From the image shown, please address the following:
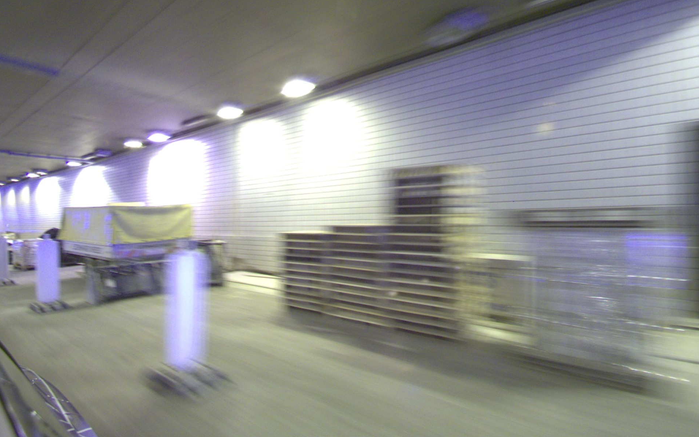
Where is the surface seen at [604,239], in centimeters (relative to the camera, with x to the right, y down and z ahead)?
(224, 18, 324)

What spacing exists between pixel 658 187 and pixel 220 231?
975 cm

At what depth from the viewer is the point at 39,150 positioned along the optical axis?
47.0 feet

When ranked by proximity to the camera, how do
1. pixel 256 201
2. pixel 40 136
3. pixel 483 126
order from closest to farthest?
pixel 483 126, pixel 256 201, pixel 40 136

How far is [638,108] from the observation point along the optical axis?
4781 millimetres

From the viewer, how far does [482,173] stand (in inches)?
235

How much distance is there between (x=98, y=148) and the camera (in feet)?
46.9

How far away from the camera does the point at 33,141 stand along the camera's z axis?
1277cm

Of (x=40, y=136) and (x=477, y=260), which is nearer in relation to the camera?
(x=477, y=260)

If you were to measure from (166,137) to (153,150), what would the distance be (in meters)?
2.14

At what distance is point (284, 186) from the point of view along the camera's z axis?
9097mm

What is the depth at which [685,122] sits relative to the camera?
4.51 m

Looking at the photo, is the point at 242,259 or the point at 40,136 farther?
the point at 40,136

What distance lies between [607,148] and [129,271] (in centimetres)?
834

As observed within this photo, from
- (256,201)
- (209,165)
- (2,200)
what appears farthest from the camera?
(2,200)

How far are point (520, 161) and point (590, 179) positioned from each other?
3.17 ft

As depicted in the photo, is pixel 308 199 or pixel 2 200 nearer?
pixel 308 199

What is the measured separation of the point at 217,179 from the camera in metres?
11.0

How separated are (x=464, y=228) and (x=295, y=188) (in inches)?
210

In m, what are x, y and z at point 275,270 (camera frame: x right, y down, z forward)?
(-1.88, 1.27, 9.18)

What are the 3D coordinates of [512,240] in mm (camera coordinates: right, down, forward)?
(2566, 347, 5786)

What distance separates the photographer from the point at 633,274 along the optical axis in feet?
10.5

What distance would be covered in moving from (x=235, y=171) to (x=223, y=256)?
9.46ft
